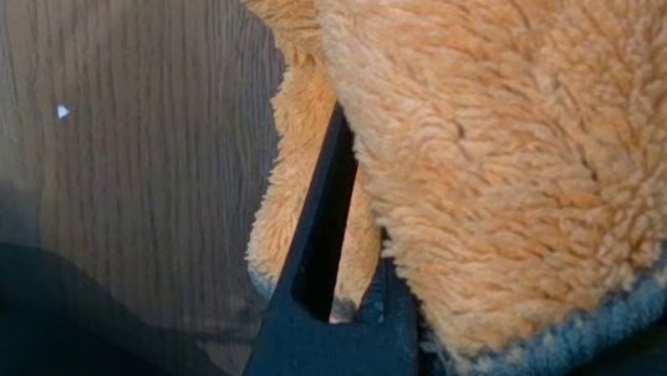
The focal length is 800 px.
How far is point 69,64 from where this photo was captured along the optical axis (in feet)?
1.510

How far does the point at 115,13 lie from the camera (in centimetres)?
44.0

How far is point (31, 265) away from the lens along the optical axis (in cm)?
53.6

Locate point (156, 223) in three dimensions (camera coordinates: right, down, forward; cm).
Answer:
(-10.7, 2.1, 50.7)

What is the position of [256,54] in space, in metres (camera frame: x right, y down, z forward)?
(-0.042, -0.074, 0.442)

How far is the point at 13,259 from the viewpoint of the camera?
0.536 m

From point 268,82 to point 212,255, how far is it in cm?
12.4

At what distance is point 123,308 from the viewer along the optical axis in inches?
21.38

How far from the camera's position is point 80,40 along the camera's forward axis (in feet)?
1.482

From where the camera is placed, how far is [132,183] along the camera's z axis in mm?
495

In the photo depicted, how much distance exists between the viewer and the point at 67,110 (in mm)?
476

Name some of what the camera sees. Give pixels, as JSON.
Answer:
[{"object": "cloth", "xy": [473, 26]}]
